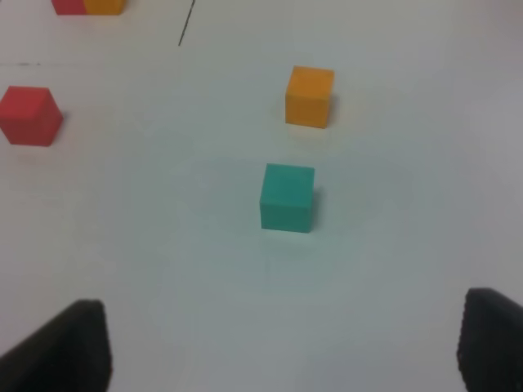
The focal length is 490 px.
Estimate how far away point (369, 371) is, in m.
0.34
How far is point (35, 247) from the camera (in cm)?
41.0
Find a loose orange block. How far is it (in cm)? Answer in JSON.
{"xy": [310, 95], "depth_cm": 45.6}
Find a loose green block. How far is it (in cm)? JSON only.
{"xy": [287, 198], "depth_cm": 38.7}
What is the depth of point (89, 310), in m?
0.11
